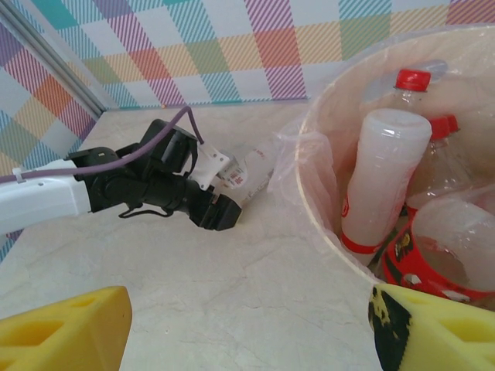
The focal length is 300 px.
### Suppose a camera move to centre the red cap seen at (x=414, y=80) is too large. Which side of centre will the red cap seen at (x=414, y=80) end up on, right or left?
left

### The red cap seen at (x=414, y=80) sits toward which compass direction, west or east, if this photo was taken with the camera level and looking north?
east

